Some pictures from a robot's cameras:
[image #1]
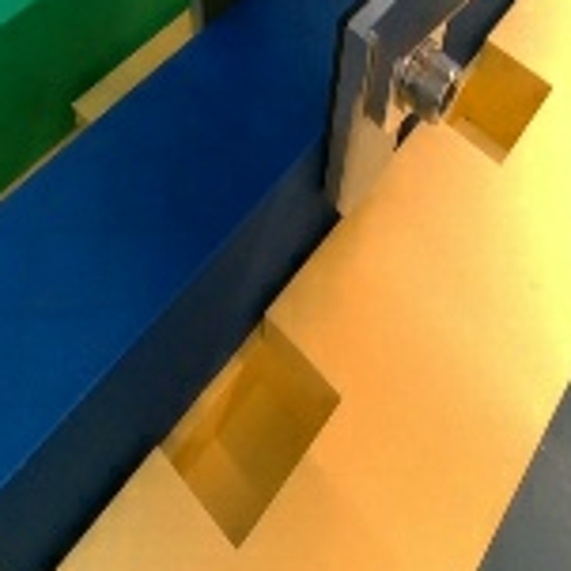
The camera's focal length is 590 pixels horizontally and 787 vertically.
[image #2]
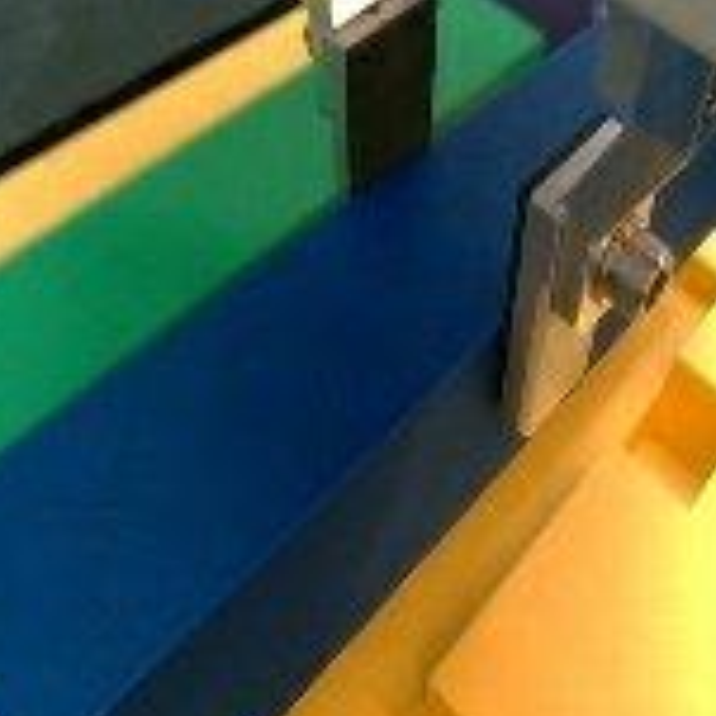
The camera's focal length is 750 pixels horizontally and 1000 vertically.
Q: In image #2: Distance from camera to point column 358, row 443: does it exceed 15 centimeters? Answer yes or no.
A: No
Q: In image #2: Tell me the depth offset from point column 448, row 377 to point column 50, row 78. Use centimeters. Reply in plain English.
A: The gap is 20.7 centimeters.
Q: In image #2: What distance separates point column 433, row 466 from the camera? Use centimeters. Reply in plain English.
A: I'd estimate 12.6 centimeters.
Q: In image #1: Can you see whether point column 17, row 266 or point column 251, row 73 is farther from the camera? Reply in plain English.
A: Point column 251, row 73 is more distant.
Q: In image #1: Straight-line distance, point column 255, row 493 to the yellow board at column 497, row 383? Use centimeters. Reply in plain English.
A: Approximately 5.9 centimeters.
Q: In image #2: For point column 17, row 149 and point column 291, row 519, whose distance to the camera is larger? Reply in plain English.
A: The more distant is point column 17, row 149.
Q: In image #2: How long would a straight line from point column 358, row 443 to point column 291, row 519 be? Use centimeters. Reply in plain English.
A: Somewhere around 1.4 centimeters.
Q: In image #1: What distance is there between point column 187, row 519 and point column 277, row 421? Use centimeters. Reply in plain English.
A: Best guess: 4.1 centimeters.
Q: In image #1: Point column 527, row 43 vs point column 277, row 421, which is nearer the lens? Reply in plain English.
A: Point column 277, row 421, by the look of it.
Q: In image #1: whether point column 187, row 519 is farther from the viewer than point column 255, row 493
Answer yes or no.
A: No
